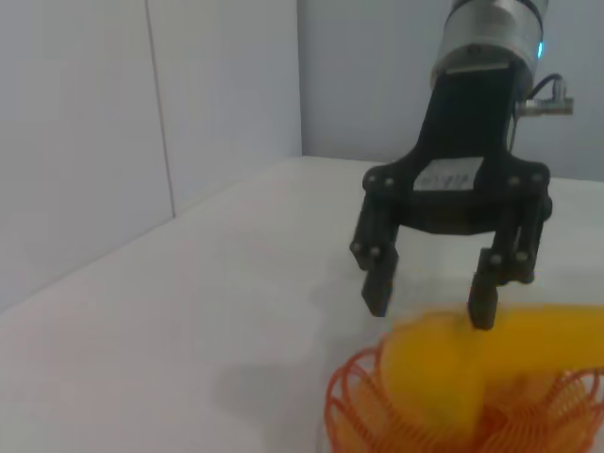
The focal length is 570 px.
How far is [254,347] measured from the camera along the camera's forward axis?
0.439 m

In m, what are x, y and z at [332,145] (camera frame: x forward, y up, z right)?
(0.979, 0.142, 0.063)

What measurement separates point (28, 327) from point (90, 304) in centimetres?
5.4

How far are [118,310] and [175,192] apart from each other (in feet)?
0.782

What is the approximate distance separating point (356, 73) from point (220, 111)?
0.264 metres

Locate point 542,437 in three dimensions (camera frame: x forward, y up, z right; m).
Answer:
(0.319, -0.115, 0.135)

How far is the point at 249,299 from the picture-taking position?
1.672ft

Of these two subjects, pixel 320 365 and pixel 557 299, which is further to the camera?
pixel 557 299

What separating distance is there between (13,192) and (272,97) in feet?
1.524

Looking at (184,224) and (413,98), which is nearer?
(184,224)

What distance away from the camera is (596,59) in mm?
781

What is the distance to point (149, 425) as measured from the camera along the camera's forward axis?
363 millimetres

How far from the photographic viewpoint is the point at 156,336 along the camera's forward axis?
1.509 feet

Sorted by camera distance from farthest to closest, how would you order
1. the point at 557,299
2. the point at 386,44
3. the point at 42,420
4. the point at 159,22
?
1. the point at 386,44
2. the point at 159,22
3. the point at 557,299
4. the point at 42,420

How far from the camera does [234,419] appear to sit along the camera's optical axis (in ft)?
1.198

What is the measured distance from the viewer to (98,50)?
22.65 inches

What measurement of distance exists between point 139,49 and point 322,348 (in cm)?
39.1

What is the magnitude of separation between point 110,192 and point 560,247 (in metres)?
0.468

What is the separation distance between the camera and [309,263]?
1.883 feet

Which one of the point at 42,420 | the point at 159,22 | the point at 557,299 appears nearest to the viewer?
the point at 42,420

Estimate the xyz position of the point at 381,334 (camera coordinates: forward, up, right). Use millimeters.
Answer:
(450, -83, 67)

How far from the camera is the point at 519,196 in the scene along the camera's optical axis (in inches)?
12.47

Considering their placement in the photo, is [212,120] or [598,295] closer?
[598,295]
